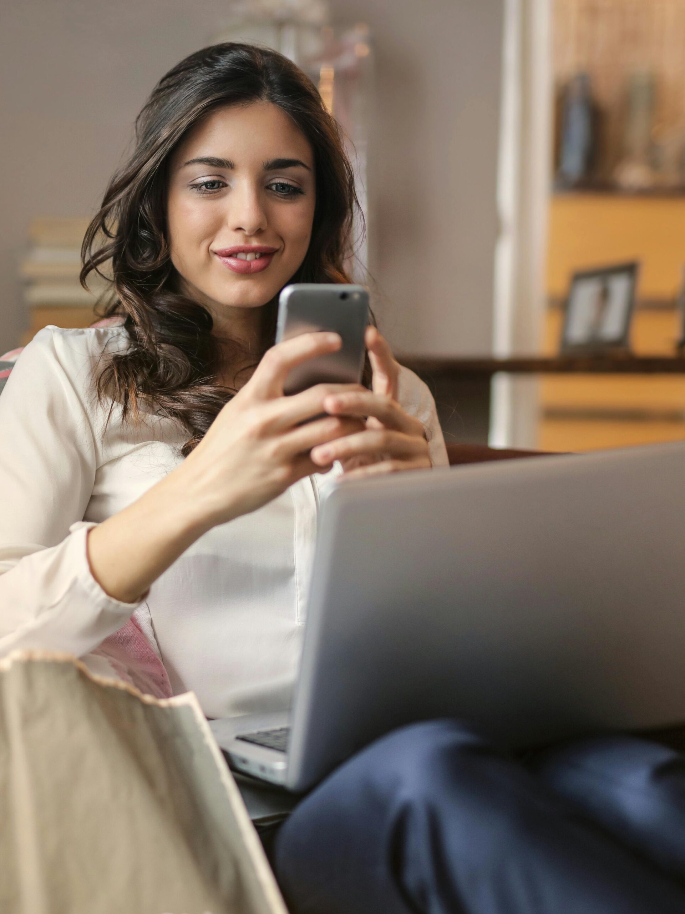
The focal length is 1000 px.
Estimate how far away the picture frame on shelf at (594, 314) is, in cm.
280.7
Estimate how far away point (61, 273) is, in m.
2.54
